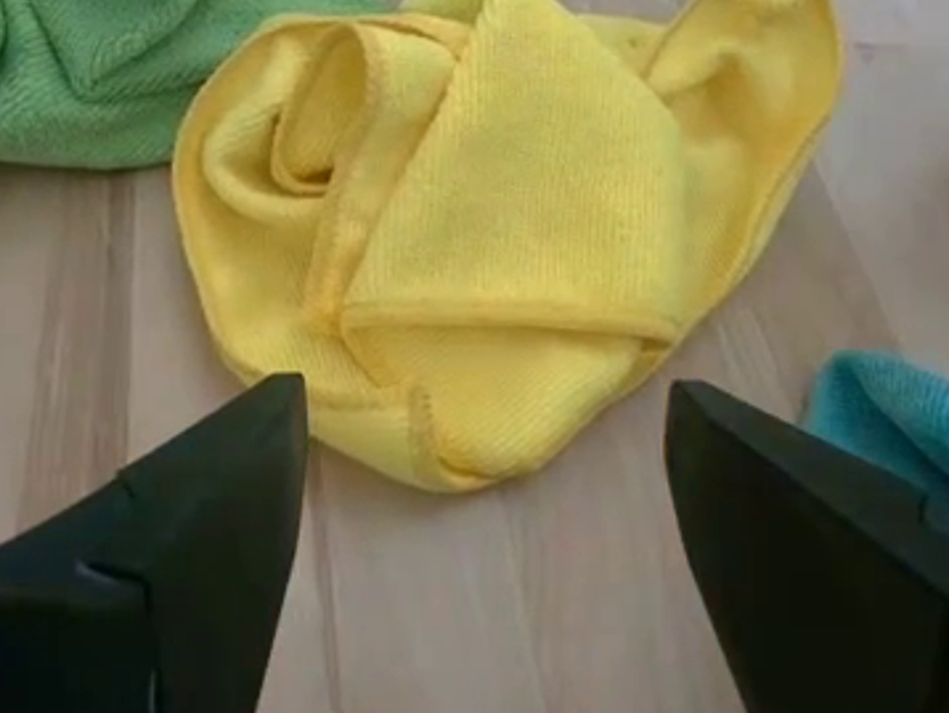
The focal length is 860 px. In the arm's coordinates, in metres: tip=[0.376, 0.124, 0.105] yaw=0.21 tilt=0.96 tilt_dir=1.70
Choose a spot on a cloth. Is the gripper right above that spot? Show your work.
Cloth: pixel (17, 38)
Where the gripper would land: (405, 602)
Gap right in the image ≈ -0.110 m
Gap up in the image ≈ 0.131 m
Image right, in the arm's axes = (cos(yaw), sin(yaw)) = (cos(0.21), sin(0.21)) = (0.978, 0.208)
Image up, in the arm's axes = (-sin(yaw), cos(yaw)) = (-0.208, 0.978)
Move = gap right × image right + gap up × image up = -0.110 × (0.978, 0.208) + 0.131 × (-0.208, 0.978) = (-0.135, 0.105) m
Target = tip + move = (0.376, 0.124) + (-0.135, 0.105) = (0.241, 0.229) m
Distance to move = √((-0.135)² + 0.105²) = 0.171 m
Lined up (within 0.02 m)? 0.171 ≥ 0.02, so no
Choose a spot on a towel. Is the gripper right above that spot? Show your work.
Towel: pixel (489, 170)
Where the gripper would land: (405, 602)
Gap right in the image ≈ 0.016 m
Gap up in the image ≈ 0.094 m
Image right, in the arm's axes = (cos(yaw), sin(yaw)) = (cos(0.21), sin(0.21)) = (0.978, 0.208)
Image up, in the arm's axes = (-sin(yaw), cos(yaw)) = (-0.208, 0.978)
Move = gap right × image right + gap up × image up = 0.016 × (0.978, 0.208) + 0.094 × (-0.208, 0.978) = (-0.004, 0.095) m
Target = tip + move = (0.376, 0.124) + (-0.004, 0.095) = (0.372, 0.219) m
Distance to move = √((-0.004)² + 0.095²) = 0.095 m
Lined up (within 0.02 m)? 0.095 ≥ 0.02, so no
